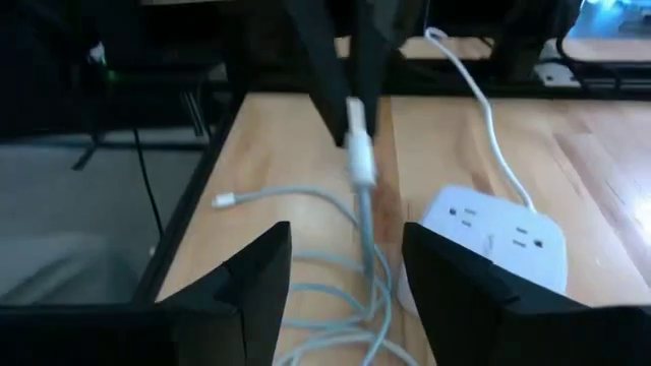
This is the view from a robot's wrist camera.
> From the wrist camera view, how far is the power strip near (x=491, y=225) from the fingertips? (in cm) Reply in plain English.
18.5 cm, roughly.
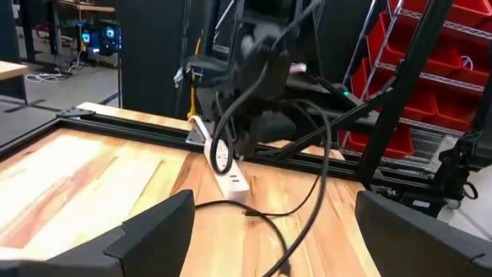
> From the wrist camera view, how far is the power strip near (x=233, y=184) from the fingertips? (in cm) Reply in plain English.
39.6 cm, roughly.
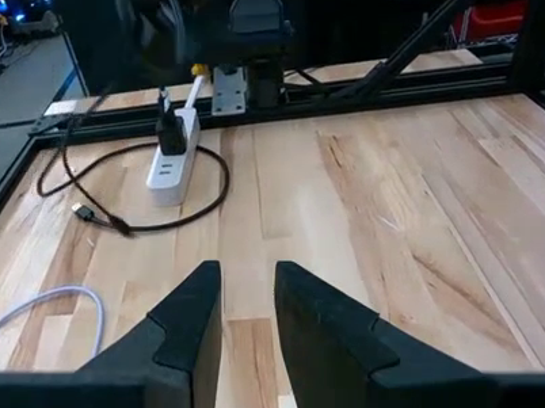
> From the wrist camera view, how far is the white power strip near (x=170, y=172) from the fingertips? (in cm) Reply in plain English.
43.2 cm, roughly.
